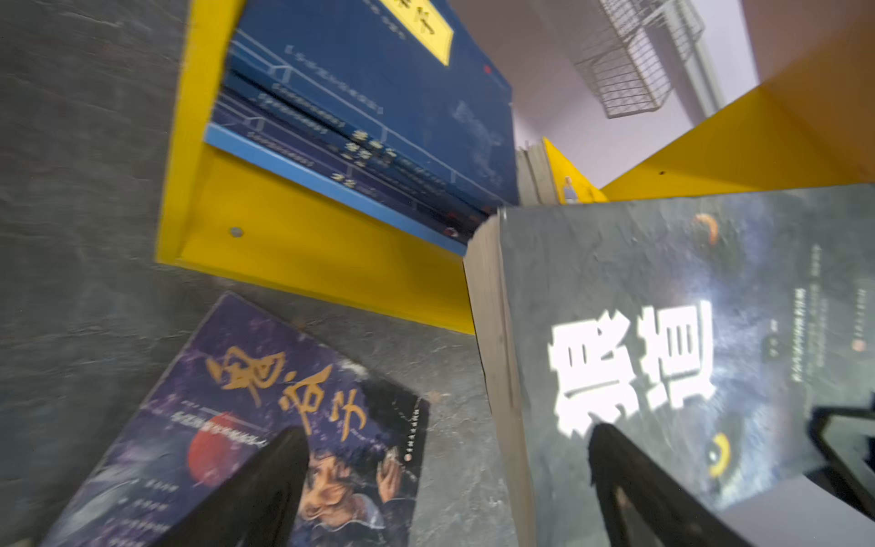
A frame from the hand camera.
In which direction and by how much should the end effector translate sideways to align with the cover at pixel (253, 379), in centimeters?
13.2 cm left

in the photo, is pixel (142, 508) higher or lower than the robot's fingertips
Lower

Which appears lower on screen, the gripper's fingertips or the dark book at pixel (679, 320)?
The gripper's fingertips

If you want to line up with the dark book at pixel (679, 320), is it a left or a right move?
Right

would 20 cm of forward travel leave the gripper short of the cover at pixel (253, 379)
No

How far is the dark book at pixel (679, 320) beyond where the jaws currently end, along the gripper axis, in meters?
Approx. 0.063 m

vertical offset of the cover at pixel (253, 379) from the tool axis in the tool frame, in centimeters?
7.5 cm down

